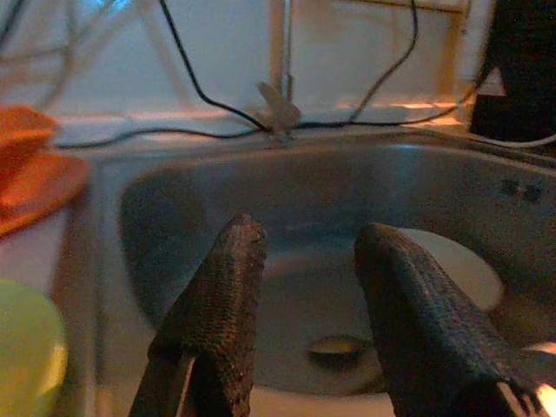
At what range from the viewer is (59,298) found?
7.24 inches

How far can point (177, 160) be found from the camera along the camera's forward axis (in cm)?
43.2

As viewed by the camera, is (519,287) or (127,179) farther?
(519,287)

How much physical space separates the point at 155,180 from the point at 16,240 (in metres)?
0.172

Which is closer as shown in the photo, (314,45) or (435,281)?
(435,281)

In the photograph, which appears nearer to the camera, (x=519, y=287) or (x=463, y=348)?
(x=463, y=348)

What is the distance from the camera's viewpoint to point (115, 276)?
0.677 feet

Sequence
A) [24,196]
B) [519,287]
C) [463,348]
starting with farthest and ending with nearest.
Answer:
[519,287] > [24,196] > [463,348]

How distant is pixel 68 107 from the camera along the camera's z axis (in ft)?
1.474

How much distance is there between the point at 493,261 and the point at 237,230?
515 mm

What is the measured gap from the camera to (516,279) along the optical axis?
0.463 meters

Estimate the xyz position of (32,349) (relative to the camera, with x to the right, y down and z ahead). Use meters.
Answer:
(-0.092, 0.051, 0.133)

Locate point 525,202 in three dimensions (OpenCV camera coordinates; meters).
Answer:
(0.321, -0.014, 0.451)

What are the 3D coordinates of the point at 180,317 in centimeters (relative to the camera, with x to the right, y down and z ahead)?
(-1.8, 1.9, 6.5)

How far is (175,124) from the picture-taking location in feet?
1.661

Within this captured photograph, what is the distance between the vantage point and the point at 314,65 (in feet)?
1.861

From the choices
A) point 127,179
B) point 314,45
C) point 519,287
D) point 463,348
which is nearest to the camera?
point 463,348

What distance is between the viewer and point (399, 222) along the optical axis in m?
0.581

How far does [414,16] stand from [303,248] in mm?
441

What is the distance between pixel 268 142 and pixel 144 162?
0.178m

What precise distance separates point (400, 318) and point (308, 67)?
558 mm

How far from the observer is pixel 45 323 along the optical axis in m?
0.143

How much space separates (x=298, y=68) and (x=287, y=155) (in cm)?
16.4
